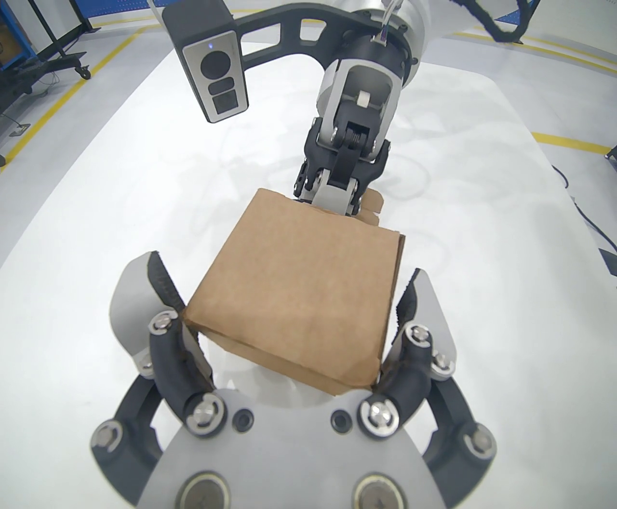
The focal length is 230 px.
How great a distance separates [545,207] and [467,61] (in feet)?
7.98

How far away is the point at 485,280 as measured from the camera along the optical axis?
197 millimetres

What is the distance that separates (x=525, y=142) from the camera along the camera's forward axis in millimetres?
303

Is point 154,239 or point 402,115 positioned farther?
point 402,115

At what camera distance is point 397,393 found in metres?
0.07

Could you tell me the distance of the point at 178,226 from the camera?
21.3 centimetres

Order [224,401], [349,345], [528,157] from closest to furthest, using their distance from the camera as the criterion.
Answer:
1. [224,401]
2. [349,345]
3. [528,157]

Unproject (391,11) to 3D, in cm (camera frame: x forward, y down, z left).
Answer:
(12.4, -14.5, -5.6)

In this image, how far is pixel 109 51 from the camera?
1.89 meters

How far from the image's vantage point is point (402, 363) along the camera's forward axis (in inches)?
2.98

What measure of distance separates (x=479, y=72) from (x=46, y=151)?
3.02 meters

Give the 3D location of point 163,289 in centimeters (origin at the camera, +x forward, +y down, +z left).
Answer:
(9.3, 1.3, 5.4)

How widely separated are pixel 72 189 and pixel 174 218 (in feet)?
0.42

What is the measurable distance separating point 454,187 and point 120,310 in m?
0.31

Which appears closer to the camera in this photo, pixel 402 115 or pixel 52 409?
pixel 52 409

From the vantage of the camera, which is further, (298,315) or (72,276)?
(72,276)

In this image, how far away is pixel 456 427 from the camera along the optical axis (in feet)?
0.21

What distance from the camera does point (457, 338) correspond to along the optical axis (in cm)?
17.2

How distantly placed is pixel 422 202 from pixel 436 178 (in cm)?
4.6

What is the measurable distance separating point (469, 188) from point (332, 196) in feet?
0.72

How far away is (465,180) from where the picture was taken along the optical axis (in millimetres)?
257

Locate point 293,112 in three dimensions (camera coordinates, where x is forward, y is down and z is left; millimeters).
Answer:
(304, -196, 2)

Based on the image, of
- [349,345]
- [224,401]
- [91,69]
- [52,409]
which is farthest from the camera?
[91,69]
